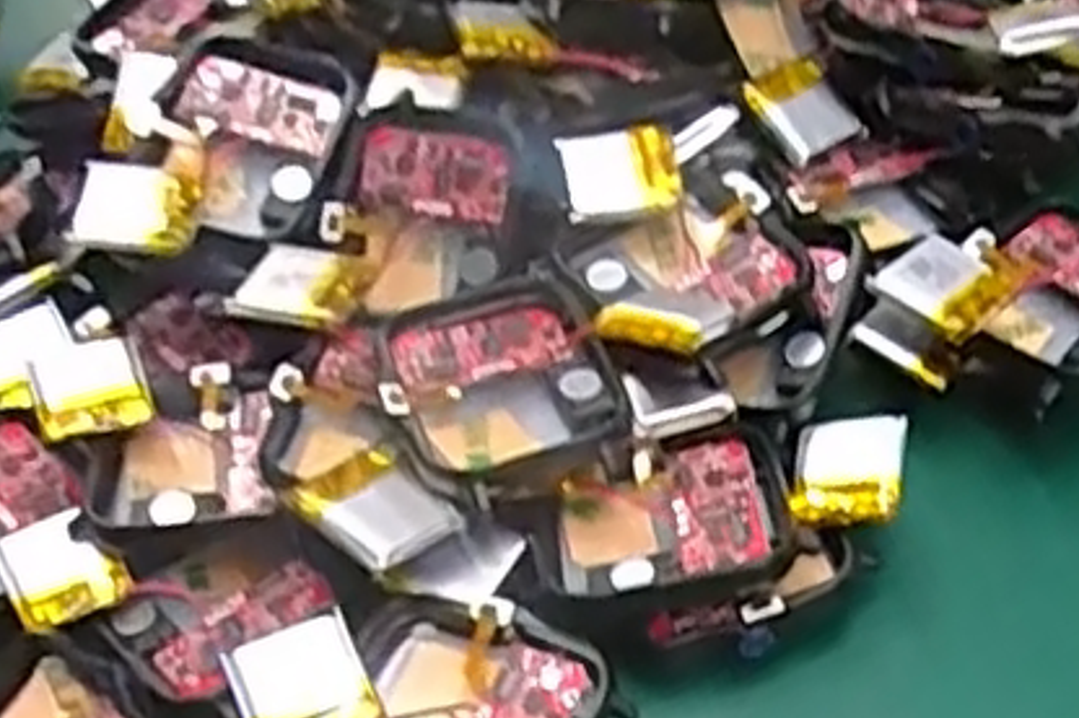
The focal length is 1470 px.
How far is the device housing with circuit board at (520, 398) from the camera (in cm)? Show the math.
Edge pixels: (377, 394), (626, 394)
True size ≈ 4.3 cm
Apparent size = 626 − 377 = 249 px
Distance from the camera = focal length × true size ÷ apparent size = 1470 × 4.3 ÷ 249 = 25.4 cm
